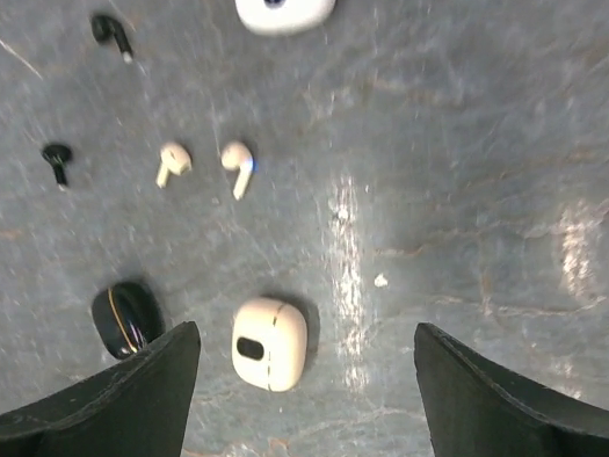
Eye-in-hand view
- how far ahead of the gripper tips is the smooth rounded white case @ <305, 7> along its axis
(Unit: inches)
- Approximately 6.0 in.
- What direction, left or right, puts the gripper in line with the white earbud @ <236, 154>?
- Left.
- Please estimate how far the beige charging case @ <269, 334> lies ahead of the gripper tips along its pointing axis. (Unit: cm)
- Approximately 5.6 cm.
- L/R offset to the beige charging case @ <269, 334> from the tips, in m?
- 0.021 m to the left.
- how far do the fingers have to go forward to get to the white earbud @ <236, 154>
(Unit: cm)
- Approximately 13.4 cm.
